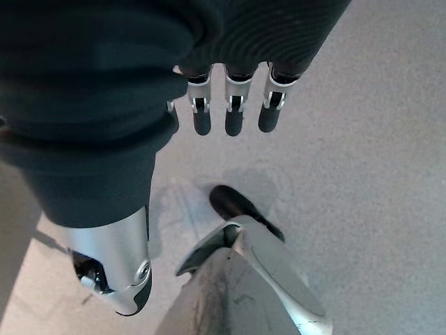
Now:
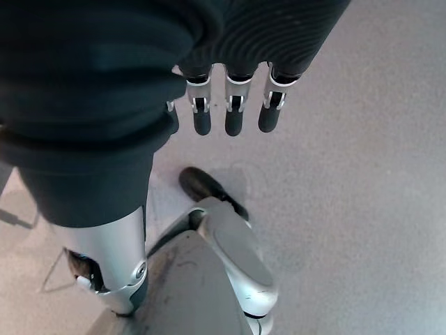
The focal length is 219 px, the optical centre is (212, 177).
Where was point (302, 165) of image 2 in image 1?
[342, 178]
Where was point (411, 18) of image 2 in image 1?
out of view
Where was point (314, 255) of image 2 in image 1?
[362, 277]
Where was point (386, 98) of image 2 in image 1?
[433, 99]
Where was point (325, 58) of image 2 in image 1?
[360, 62]
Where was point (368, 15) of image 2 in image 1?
[404, 12]
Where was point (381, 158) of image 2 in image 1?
[433, 165]
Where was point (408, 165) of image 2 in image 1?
out of view
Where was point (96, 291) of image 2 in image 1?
on the gripper
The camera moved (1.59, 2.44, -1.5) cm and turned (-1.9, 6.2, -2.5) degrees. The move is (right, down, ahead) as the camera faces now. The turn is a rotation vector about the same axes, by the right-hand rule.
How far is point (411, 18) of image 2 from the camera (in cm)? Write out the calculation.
In image 1: out of view, so can't triangulate
Depth ≈ 53.7 cm
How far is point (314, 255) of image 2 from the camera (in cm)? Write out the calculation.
In image 1: (362, 277)
Lens distortion: small
With the camera's turn undone = (362, 277) rotated by (1.9, -6.2, 2.5) degrees = (324, 268)
Disparity in y = 268 − 255 = 13 px
Pixels from centre = 268 − 177 = 91 px
Depth = (focal length × move down − pixels from centre × move ahead) / disparity = (219 × 2.44 − 91 × (-1.5)) / 13 = (534.36 − (-136.5)) / 13 = 670.86 / 13 = 51.6 cm
